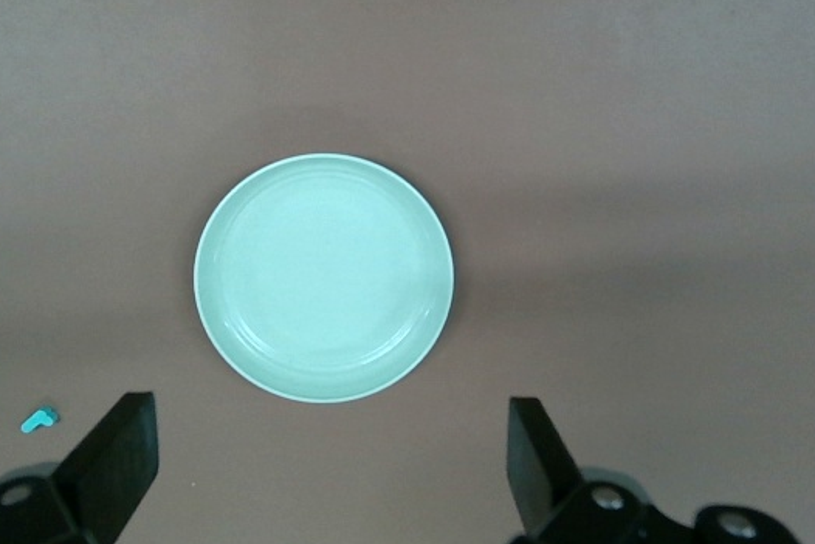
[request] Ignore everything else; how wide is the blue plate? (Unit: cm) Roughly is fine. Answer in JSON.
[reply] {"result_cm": 20}
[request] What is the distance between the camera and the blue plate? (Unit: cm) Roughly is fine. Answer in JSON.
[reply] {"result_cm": 48}
